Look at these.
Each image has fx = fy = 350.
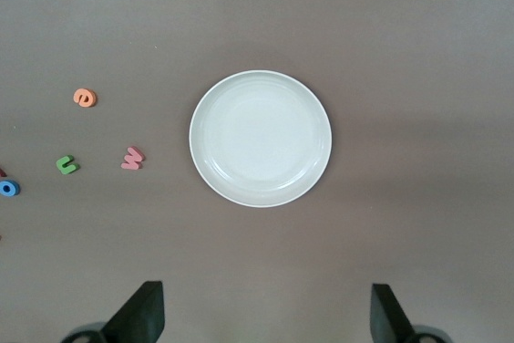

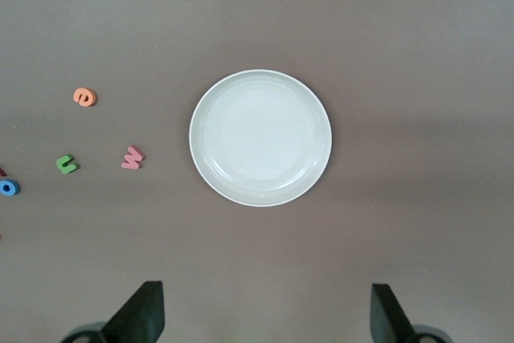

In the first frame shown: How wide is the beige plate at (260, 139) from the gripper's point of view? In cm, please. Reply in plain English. Just about 19.9 centimetres.
